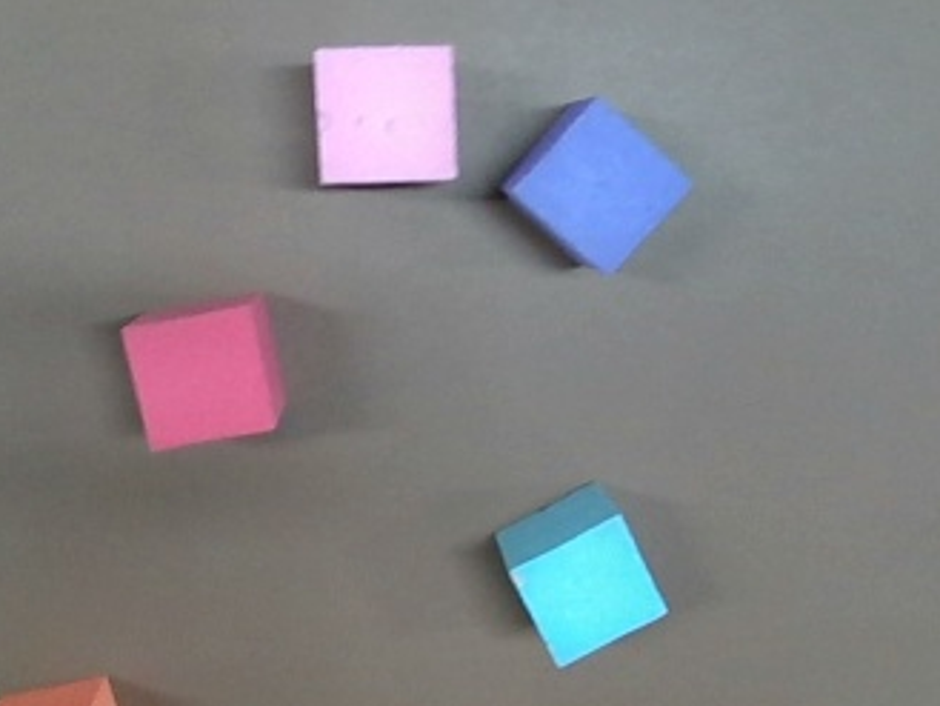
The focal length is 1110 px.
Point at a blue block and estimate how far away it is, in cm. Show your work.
Pixel: (595, 181)
Opposite edges: (543, 136), (649, 233)
Span in pixels = √((649 − 543)² + (233 − 136)²) = 144 px
Real span ≈ 6.6 cm
Distance = focal length × real span ÷ span in pixels = 1110 × 6.6 ÷ 144 = 50.9 cm
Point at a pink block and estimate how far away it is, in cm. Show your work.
Pixel: (387, 104)
Opposite edges: (318, 115), (455, 115)
Span in pixels = 455 − 318 = 137 px
Real span ≈ 6.1 cm
Distance = focal length × real span ÷ span in pixels = 1110 × 6.1 ÷ 137 = 49.4 cm
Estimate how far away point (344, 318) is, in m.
0.567
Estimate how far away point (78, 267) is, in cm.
55.5
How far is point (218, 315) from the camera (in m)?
0.502
